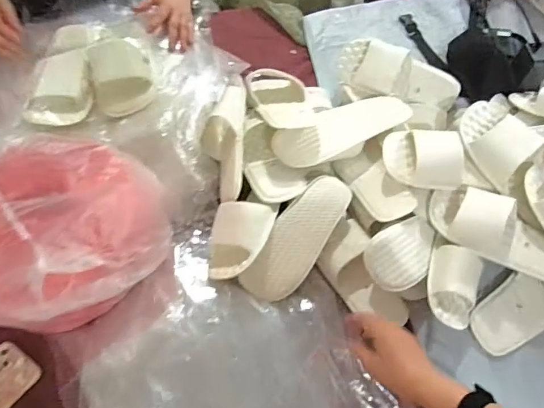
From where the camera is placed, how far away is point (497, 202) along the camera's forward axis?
0.65 metres

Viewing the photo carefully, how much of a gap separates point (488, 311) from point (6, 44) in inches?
38.45

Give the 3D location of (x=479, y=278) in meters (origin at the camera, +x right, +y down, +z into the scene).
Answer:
(0.330, 0.119, 0.662)

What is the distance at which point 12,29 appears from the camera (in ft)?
2.84

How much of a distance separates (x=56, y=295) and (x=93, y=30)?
60.3cm

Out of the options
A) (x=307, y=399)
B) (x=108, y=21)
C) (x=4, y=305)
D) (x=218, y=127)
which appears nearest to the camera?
(x=4, y=305)

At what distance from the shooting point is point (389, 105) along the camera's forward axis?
76.2cm

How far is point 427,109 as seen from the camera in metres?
0.78

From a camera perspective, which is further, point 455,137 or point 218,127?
point 218,127

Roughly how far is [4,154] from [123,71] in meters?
0.28

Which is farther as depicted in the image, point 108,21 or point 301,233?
point 108,21

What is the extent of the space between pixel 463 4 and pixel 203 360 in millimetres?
914

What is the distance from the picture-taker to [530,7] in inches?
37.70

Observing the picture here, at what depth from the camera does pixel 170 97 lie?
32.43 inches

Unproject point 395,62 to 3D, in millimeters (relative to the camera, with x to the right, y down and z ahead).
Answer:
(225, -255, 783)

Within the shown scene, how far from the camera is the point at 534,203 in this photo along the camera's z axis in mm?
647

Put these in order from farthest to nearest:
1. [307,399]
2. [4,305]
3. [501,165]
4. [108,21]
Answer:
[108,21] → [501,165] → [307,399] → [4,305]

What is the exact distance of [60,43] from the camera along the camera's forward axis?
0.91 m

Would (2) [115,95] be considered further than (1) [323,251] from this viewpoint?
Yes

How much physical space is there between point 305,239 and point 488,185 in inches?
12.46

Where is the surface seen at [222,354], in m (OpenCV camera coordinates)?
(-0.072, 0.227, 0.648)

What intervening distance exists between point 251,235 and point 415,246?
262 millimetres

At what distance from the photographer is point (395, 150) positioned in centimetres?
69.5
